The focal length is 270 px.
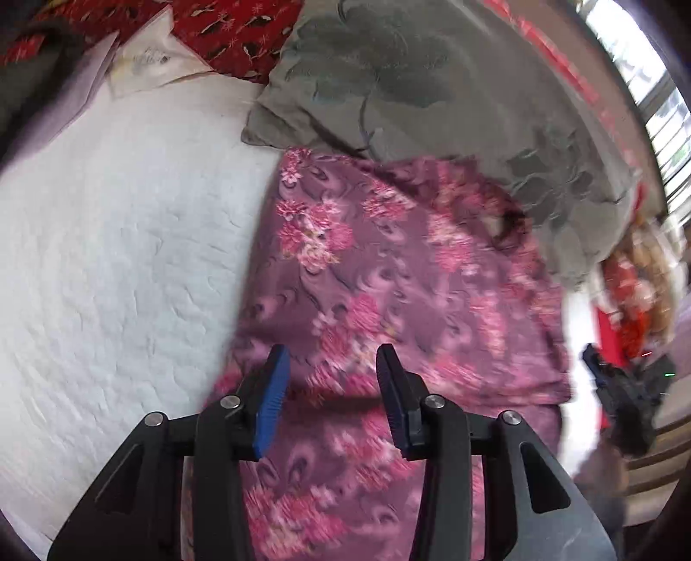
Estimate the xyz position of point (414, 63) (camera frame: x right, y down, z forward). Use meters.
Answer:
(0.068, -0.200, 0.170)

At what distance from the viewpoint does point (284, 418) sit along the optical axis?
152mm

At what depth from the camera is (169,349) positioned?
0.459 feet

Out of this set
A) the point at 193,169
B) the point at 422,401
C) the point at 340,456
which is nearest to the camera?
the point at 422,401

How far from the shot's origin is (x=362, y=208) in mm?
230

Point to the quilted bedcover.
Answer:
(108, 258)

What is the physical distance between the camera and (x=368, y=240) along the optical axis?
0.220 metres

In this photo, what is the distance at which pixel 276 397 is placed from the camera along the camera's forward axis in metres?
0.089

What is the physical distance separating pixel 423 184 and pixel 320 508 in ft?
0.898

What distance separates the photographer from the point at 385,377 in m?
0.099

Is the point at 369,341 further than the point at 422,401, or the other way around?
the point at 369,341

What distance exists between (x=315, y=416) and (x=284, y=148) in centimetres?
24.5

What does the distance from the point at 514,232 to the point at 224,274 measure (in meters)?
0.308

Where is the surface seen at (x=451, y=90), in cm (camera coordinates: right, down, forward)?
(10.1, -17.6, 17.7)

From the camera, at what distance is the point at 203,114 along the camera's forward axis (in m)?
0.249

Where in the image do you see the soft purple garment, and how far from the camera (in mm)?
[388,276], 213 mm

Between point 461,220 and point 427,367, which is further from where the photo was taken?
point 461,220

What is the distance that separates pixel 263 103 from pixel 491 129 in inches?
9.22

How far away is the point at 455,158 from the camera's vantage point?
22.9 cm
